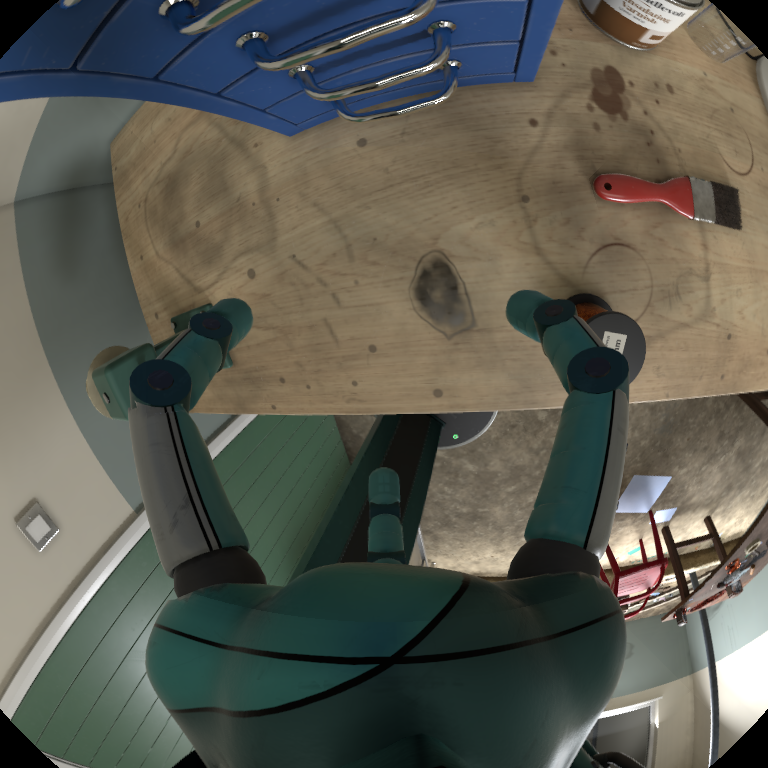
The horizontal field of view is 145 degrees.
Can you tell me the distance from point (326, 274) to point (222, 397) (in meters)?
0.319

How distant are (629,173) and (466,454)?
148.0 cm

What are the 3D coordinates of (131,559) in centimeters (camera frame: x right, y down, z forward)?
(-66.8, 46.4, 50.6)

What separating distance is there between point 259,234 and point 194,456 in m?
0.368

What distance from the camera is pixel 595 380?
6.5cm

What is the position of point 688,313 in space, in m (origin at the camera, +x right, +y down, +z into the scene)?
(0.364, -0.084, 0.224)

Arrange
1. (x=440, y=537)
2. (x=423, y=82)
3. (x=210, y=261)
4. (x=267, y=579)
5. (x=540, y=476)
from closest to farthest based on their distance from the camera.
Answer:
(x=423, y=82) < (x=210, y=261) < (x=267, y=579) < (x=540, y=476) < (x=440, y=537)

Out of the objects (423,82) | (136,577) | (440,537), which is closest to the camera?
(423,82)

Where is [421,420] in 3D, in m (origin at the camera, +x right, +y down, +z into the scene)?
(0.139, 0.136, 1.114)

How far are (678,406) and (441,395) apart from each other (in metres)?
1.588

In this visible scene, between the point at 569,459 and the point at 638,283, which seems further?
the point at 638,283

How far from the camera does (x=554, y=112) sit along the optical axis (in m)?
0.181

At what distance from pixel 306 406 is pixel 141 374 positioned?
392 mm

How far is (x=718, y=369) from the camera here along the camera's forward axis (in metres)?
0.230

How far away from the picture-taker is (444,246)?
289mm

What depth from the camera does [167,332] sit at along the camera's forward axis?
47.1cm

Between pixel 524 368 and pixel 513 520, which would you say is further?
pixel 513 520

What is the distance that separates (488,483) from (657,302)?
1.528m

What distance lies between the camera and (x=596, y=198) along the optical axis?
8.41 inches

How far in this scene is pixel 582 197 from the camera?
21.9 cm

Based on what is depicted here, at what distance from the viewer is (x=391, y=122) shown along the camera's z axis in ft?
0.769

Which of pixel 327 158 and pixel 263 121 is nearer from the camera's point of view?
pixel 263 121

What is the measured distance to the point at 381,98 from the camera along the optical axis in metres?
0.212
